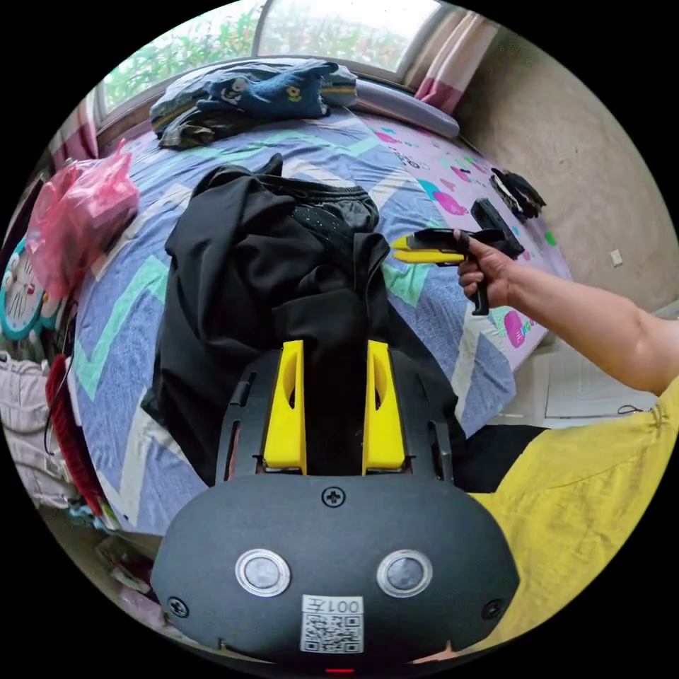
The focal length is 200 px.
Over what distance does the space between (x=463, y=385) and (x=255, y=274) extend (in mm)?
489

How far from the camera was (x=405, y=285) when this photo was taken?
43.8 cm

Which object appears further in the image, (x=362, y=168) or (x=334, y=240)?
(x=362, y=168)

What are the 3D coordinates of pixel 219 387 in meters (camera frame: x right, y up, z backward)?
(-0.132, -0.044, -0.189)

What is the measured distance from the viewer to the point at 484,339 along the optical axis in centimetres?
47.3

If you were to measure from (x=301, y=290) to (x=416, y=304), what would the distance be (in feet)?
0.941

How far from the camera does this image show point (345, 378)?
24.9cm

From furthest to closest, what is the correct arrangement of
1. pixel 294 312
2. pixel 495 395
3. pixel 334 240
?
1. pixel 495 395
2. pixel 334 240
3. pixel 294 312

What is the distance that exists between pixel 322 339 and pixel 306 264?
0.131 metres

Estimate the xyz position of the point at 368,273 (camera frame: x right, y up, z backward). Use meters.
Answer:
(0.049, 0.136, -0.357)

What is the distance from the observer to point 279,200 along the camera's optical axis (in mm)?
282

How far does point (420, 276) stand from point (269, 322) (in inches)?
15.26

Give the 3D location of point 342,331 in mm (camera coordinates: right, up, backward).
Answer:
(1, 17, -228)

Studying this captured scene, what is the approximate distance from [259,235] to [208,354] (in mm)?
192

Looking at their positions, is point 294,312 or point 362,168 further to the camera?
point 362,168

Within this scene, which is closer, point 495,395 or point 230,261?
point 230,261

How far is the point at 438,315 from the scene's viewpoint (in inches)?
17.49

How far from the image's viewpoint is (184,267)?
20.5cm

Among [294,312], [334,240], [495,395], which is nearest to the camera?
[294,312]

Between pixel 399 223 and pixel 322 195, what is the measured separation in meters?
0.222

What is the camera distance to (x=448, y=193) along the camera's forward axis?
0.693 metres

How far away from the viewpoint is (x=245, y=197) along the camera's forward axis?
259mm

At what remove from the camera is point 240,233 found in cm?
23.8
